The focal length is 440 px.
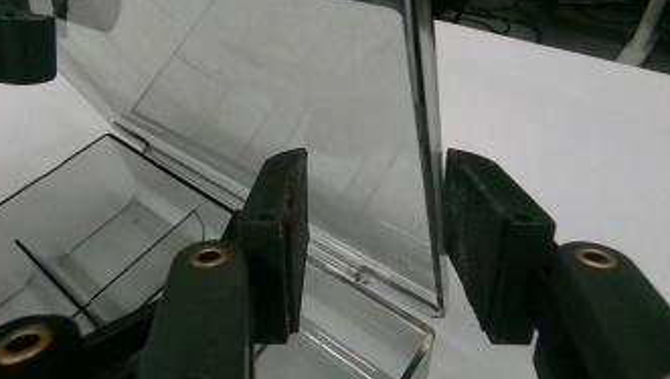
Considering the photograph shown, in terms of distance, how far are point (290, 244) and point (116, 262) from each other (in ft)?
0.585

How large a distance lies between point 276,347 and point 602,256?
0.142 m

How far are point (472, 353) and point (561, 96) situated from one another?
0.177 meters

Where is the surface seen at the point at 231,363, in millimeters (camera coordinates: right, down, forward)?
(-11, 19, 50)

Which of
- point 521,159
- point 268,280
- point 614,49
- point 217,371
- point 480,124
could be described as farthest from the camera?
point 614,49

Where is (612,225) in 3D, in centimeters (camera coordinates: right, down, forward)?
(12.8, 1.7, 20.2)

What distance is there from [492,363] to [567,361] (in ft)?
0.384

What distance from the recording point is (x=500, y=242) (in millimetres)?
68

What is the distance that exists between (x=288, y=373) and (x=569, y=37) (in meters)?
1.676

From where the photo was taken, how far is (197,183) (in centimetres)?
18.5

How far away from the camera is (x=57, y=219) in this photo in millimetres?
213

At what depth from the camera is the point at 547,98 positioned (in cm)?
26.7

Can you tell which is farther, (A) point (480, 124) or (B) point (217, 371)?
(A) point (480, 124)

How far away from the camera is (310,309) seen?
188mm

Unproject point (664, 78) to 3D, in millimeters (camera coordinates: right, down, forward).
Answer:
(206, -69, 268)

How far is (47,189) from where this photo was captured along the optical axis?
20.3 cm

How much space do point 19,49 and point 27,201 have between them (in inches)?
3.46

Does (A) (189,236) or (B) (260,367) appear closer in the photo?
(B) (260,367)

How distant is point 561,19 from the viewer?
62.20 inches

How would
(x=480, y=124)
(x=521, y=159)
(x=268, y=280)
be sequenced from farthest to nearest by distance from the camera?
(x=480, y=124) > (x=521, y=159) > (x=268, y=280)

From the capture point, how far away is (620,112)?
25.1 cm

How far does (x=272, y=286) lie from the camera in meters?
0.072

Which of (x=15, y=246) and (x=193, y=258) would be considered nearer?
(x=193, y=258)
